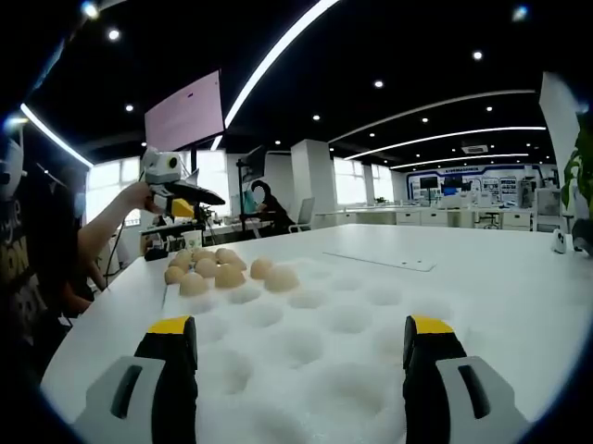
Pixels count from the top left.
Q1. Between the point at <224, 354> and the point at <195, 220>, which is further from where the shot was taken?
A1. The point at <195, 220> lies farther out.

Q2. From where this photo was taken, how far away is the point at <247, 270>? No need to be exact.
A2. I'd say 12 inches.

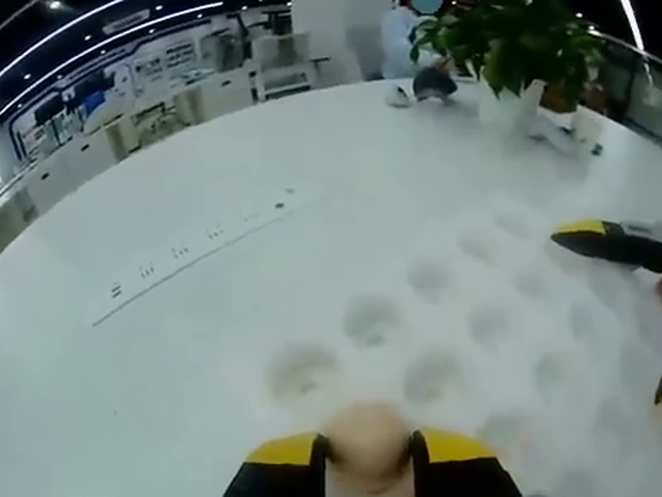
Q3. Between the point at <520, 191> and the point at <444, 273>, which is further from where the shot was taken?
A3. The point at <520, 191> lies farther out.

Q4. From where this photo was taken, how far away is the point at <570, 483>? No need to be exact.
A4. I'd say 3 inches.

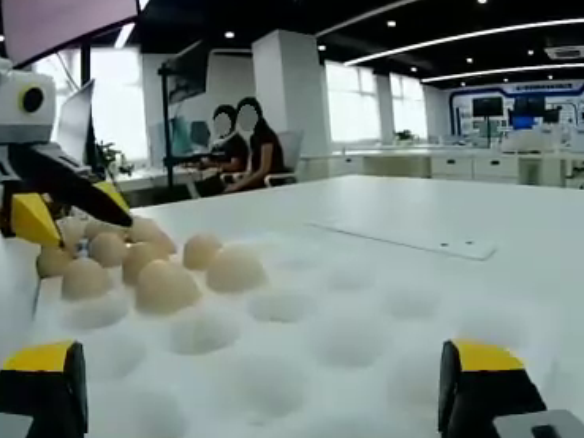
Q5. Between the point at <491, 8> and the point at <341, 144>, which is further from where the shot was taken?
A5. The point at <341, 144> lies farther out.

Q6. From where this photo was taken, how far away is the point at <360, 90>? No need to be exact.
A6. I'd say 234 inches.

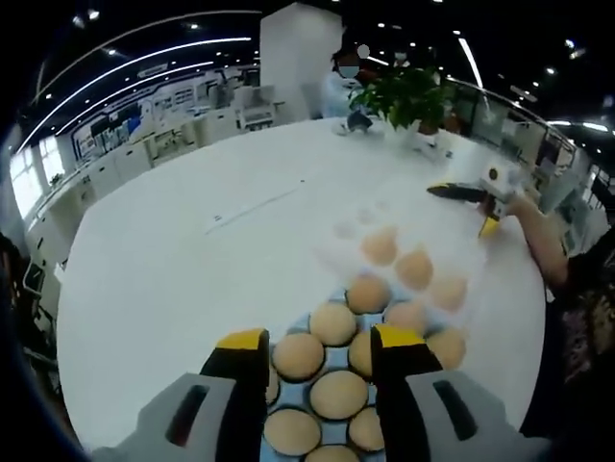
Q7. Between the point at <455, 333> and the point at <364, 383>, which is further from where the shot was taken?
A7. The point at <455, 333> lies farther out.

Q8. From where this photo was taken, how far away is the point at <275, 249>? No need to be exact.
A8. I'd say 11 inches.

